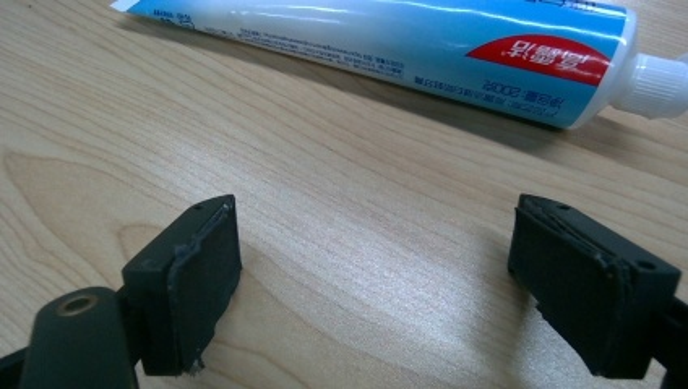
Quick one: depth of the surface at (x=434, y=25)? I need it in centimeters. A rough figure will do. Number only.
11
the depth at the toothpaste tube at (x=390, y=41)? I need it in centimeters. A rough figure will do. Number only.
12
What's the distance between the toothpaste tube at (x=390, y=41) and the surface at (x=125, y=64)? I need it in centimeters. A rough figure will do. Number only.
11
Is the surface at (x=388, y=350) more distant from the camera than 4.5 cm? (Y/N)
Y
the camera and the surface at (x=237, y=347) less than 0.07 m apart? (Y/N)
N
